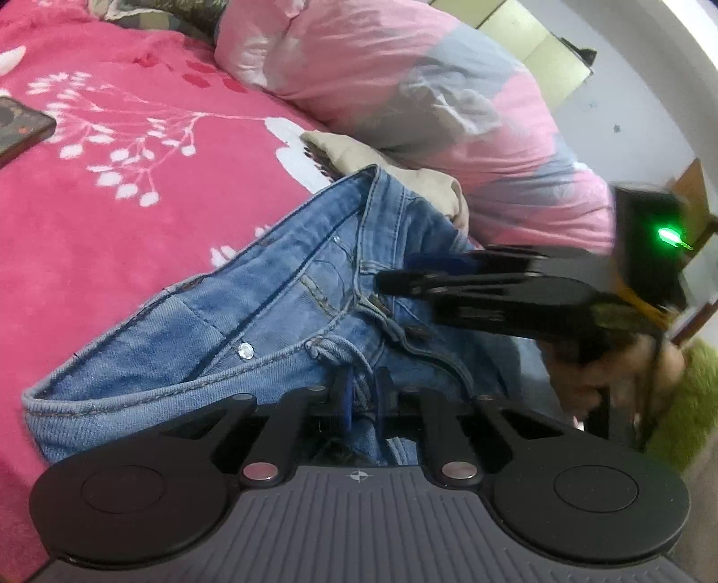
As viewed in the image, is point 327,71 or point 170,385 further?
point 327,71

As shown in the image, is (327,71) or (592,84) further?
(592,84)

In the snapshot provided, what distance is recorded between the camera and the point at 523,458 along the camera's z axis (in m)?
0.060

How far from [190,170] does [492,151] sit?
43.3 cm

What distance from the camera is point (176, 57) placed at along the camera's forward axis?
329mm

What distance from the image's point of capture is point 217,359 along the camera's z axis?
0.121 metres

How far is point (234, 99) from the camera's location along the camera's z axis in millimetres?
353

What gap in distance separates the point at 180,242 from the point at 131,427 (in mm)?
103

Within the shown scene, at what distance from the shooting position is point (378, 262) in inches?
9.76

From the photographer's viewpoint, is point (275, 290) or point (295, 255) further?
point (295, 255)

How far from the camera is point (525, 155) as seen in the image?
46.1 centimetres

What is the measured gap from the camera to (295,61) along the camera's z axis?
1.329ft

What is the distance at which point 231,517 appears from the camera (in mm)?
46

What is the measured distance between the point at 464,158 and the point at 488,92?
117 mm

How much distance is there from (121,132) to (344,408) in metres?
0.235

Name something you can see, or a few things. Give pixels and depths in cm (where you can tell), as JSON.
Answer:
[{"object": "green rug", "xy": [691, 403]}, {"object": "pink flowered bedspread", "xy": [134, 134], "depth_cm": 18.1}, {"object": "phone", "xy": [17, 130]}]

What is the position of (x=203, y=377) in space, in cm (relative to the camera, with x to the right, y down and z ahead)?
(-5.7, 3.0, 11.1)

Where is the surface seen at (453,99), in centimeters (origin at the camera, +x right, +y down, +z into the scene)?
(13.4, -28.3, 41.0)
